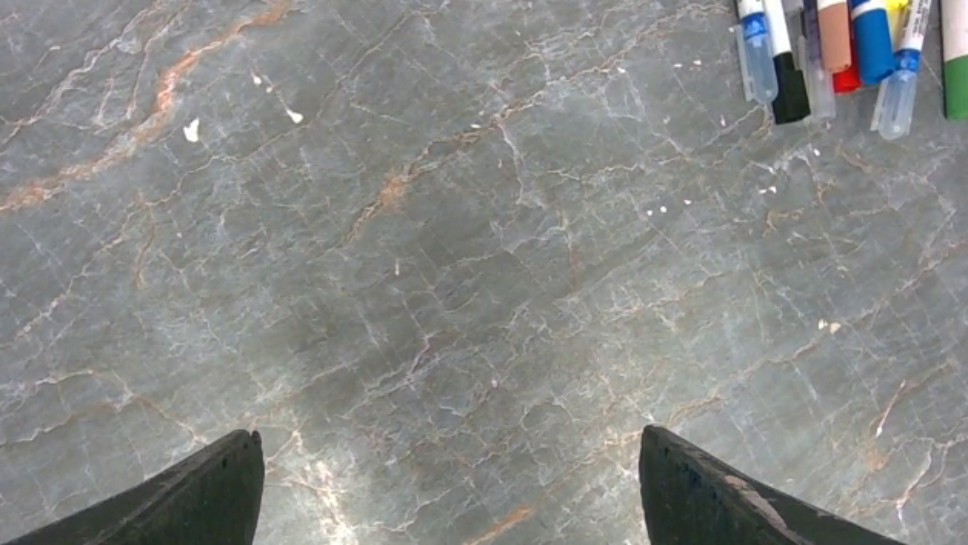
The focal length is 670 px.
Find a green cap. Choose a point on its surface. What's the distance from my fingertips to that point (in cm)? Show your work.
Where the fingertips would meet: at (447, 439), depth ≈ 14.9 cm
Green cap: at (961, 68), depth ≈ 34.3 cm
Forward = object depth - fingertip depth = 34.3 - 14.9 = 19.4 cm
Right of the fingertips ≈ 26.4 cm
Down from the fingertips ≈ -16.8 cm
Distance = sqrt(forward^2 + right^2 + down^2) = sqrt(19.4^2 + 26.4^2 + (-16.8)^2) = 36.8 cm
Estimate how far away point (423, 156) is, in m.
0.319
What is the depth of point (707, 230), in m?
0.336
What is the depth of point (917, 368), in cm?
35.0
